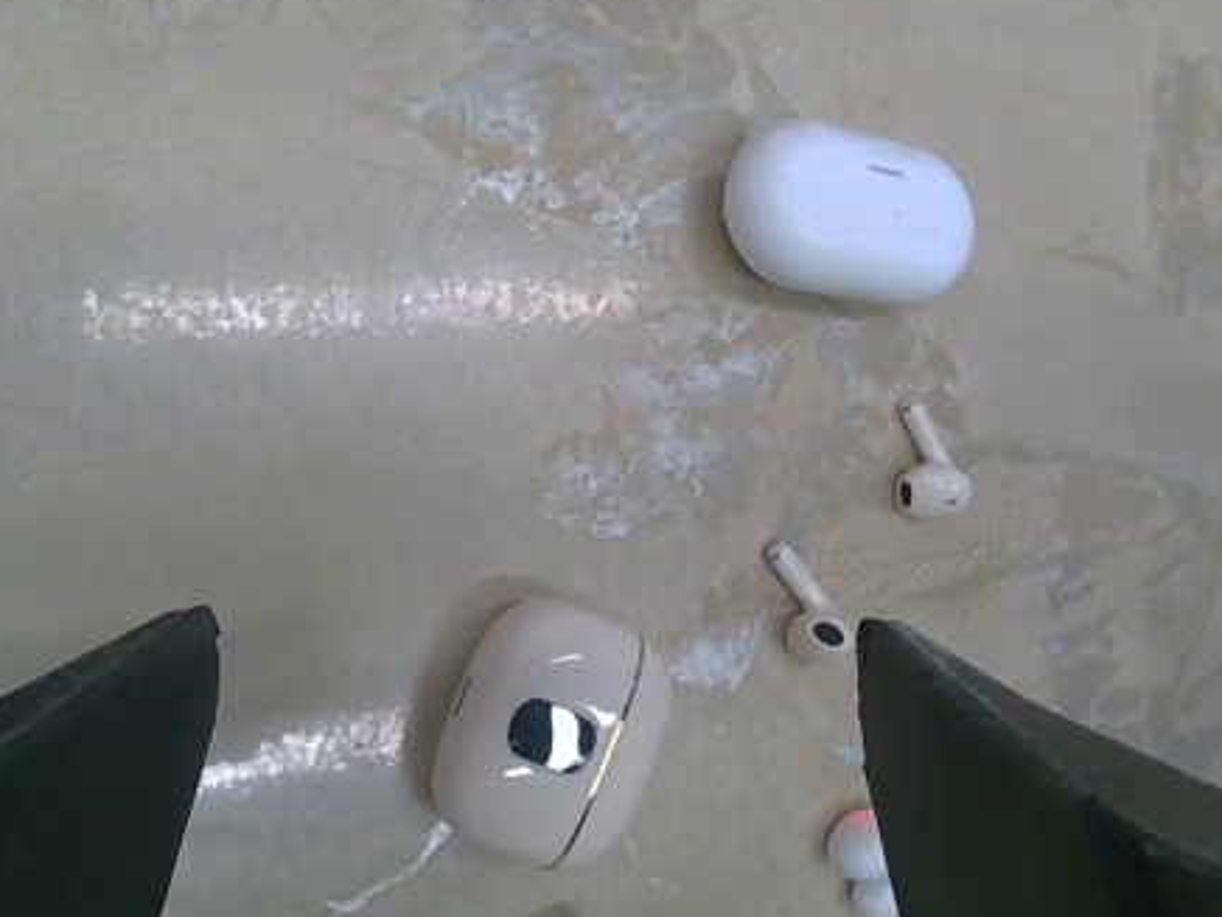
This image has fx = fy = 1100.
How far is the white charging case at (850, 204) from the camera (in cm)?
24.8
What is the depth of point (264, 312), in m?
0.217
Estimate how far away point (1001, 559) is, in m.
0.301
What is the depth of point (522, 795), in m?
0.216
